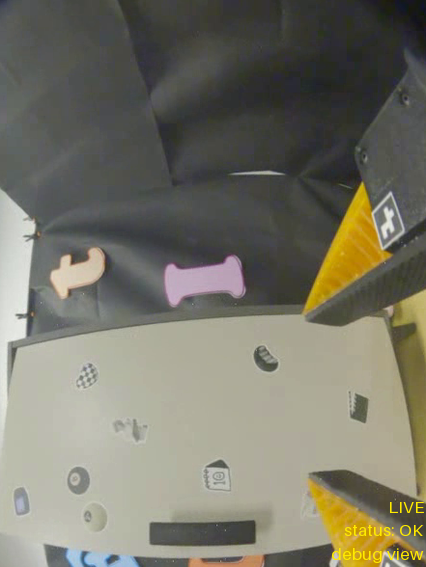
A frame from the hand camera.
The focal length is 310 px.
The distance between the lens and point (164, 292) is 44 inches.
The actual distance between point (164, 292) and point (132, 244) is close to 9 inches.
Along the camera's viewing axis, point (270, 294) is 44 inches out.
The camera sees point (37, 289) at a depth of 44 inches.
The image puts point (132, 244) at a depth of 44 inches.
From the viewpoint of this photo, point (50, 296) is 44 inches away.
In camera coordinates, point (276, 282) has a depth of 44 inches.
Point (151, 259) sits 44 inches from the camera.
